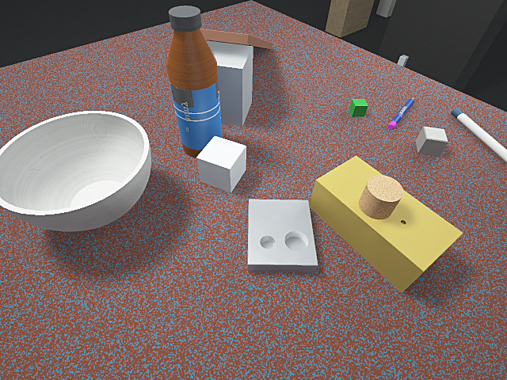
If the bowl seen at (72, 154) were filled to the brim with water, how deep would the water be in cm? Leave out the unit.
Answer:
7.1
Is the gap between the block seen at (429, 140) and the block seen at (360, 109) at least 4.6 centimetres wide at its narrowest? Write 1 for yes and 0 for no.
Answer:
1
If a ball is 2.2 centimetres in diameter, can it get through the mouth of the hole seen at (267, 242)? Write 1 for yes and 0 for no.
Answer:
0
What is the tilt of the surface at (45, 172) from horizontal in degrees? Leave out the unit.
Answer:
59
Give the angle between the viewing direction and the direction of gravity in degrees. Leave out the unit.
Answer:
40
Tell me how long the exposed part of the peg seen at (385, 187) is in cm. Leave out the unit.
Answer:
2.7
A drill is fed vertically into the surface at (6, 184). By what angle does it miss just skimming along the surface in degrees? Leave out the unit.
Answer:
11
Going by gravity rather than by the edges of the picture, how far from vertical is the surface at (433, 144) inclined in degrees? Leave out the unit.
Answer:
1
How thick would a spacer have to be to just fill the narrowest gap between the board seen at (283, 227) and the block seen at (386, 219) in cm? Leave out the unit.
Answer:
0.4
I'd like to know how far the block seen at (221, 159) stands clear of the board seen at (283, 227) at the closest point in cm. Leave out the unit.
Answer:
3.0
